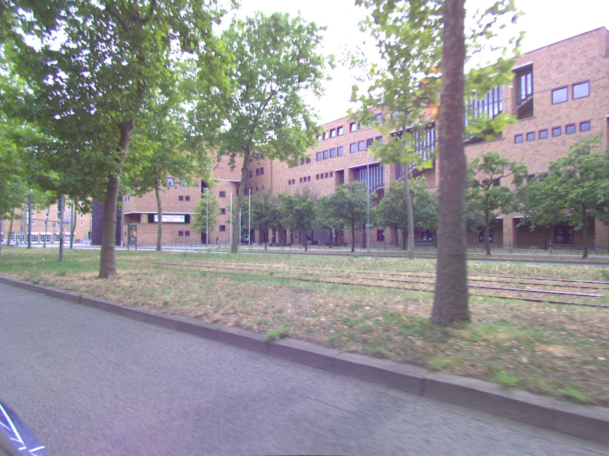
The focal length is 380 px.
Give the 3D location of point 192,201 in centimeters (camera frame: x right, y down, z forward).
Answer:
(-2176, -488, 7365)

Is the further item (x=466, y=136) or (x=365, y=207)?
(x=365, y=207)

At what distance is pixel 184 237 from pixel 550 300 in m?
71.1

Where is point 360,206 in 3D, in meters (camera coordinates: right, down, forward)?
(4.72, -1.80, 32.03)

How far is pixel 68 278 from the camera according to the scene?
13145mm

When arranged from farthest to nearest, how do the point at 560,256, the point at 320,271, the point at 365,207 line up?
the point at 365,207, the point at 560,256, the point at 320,271

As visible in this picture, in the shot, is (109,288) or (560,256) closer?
(109,288)

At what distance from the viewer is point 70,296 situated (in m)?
9.13

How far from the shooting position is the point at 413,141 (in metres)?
5.87

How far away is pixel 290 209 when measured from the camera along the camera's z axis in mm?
36610

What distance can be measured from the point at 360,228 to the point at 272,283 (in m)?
32.4

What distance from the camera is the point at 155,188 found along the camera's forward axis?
109 feet

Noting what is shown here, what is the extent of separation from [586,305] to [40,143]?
1438cm

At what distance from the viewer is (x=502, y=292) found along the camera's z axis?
892 cm

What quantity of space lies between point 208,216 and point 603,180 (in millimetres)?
53340

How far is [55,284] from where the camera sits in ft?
37.4

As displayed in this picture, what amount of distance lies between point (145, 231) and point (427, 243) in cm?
4973

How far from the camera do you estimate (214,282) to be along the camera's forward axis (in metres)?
10.6

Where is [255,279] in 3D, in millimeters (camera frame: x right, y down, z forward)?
(-1552, 1586, 11959)

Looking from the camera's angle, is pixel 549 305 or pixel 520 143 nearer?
pixel 549 305

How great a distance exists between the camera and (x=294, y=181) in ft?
238

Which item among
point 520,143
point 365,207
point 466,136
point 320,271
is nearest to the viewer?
point 466,136

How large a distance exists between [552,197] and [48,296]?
1078 inches
